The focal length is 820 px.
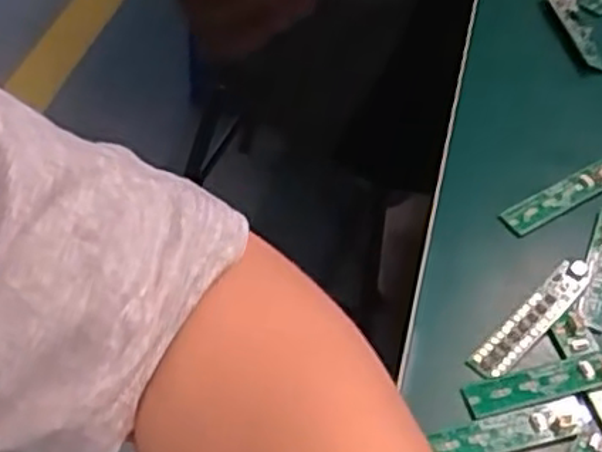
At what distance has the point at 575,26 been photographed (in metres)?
0.576

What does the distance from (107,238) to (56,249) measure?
0.015 meters

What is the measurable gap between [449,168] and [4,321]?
1.705 ft

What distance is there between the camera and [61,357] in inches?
8.65

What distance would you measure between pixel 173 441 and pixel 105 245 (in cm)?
5.9

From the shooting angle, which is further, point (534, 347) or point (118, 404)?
point (534, 347)

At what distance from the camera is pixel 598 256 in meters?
0.441

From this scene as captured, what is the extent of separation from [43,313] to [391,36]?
0.694m

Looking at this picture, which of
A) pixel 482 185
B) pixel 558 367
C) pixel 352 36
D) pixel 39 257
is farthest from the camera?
pixel 352 36

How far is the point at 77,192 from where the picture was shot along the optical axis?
0.217 m

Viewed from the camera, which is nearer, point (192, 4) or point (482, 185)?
point (482, 185)

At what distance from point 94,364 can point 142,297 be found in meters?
0.022

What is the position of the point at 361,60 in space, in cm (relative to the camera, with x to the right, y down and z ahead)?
(6.6, -18.2, 89.8)

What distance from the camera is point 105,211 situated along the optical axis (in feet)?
0.730

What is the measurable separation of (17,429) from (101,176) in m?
0.075

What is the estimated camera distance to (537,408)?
0.380m

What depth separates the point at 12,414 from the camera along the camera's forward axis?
0.225 meters

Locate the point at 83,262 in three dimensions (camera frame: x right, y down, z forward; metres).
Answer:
(-0.058, 0.010, 0.215)

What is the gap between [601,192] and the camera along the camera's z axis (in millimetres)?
474

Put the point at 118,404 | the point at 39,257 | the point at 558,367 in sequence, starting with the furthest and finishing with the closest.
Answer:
the point at 558,367 → the point at 118,404 → the point at 39,257

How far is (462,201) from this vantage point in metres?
0.706

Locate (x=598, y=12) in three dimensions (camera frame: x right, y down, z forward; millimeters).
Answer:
(214, -154, 593)

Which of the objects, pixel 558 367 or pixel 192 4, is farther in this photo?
pixel 192 4
